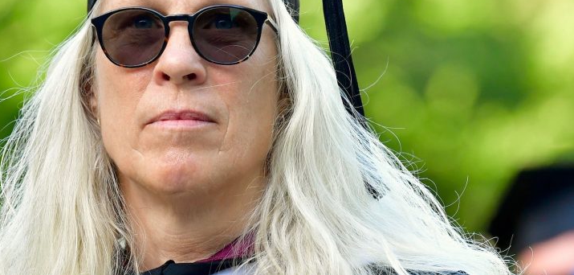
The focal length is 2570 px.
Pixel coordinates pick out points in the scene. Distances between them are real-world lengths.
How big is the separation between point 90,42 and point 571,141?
12.2m

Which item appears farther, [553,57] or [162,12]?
[553,57]

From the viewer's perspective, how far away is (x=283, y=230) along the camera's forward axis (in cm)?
573

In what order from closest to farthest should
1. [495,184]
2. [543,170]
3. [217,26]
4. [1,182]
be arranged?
[217,26]
[1,182]
[543,170]
[495,184]

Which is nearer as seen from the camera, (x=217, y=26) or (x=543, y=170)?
(x=217, y=26)

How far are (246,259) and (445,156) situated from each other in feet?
38.6

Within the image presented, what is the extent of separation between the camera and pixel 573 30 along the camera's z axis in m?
18.9

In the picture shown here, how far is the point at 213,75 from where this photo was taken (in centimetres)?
564

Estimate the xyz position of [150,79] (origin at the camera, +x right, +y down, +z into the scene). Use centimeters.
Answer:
(-30, -13, 568)

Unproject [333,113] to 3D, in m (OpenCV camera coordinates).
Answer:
(0.11, -0.05, 5.98)

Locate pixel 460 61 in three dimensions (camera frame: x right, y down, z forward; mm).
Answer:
(1191, -521, 17717)

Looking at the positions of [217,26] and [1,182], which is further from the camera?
[1,182]

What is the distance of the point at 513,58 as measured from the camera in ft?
59.7

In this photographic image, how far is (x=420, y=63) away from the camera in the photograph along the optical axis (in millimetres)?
17630

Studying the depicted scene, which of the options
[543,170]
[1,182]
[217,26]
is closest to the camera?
[217,26]

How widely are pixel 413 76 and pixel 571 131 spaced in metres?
1.30

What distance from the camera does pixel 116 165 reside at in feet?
20.7

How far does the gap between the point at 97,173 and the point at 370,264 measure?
982mm

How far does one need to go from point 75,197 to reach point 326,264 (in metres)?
0.93

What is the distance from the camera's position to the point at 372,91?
1745 cm

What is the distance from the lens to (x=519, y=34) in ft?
61.3

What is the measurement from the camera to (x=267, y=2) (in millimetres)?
5894

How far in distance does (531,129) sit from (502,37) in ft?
3.14
